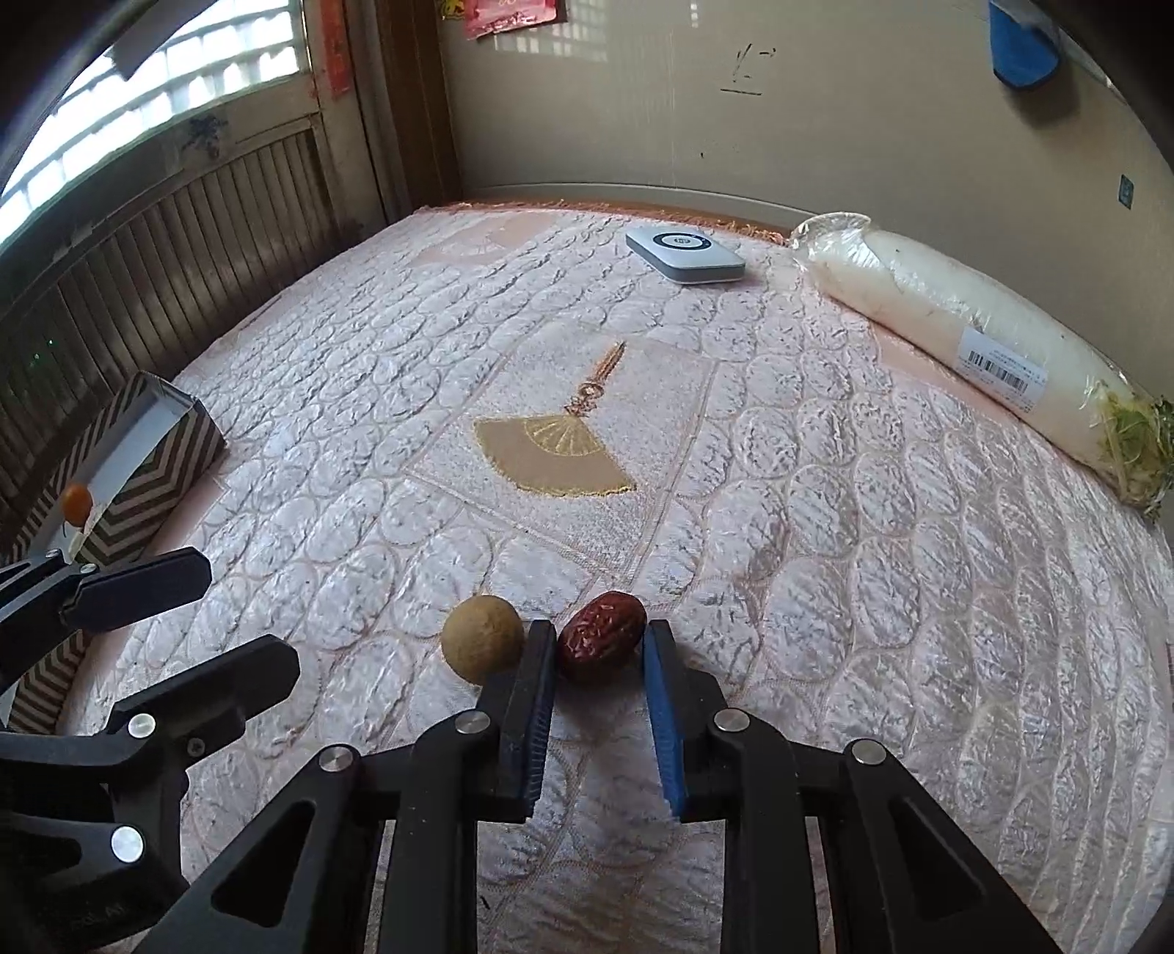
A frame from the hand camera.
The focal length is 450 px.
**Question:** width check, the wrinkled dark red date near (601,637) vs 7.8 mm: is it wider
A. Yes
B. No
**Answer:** A

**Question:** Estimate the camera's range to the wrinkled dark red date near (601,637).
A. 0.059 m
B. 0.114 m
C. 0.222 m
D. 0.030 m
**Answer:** B

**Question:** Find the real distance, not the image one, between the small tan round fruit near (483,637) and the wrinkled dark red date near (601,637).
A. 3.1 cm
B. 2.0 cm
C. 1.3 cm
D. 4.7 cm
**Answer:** A

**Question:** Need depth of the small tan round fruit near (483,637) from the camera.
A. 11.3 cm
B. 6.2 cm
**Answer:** A

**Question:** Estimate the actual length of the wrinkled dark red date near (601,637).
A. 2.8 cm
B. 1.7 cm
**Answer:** A

